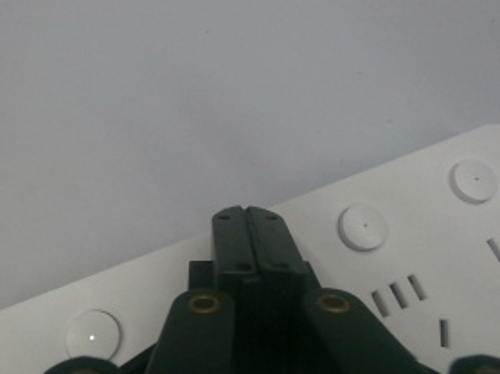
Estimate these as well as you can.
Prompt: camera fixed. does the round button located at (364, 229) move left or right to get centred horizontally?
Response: left

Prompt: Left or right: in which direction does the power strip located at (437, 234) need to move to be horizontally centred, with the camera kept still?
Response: left

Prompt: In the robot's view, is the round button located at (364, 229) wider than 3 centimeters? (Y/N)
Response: N

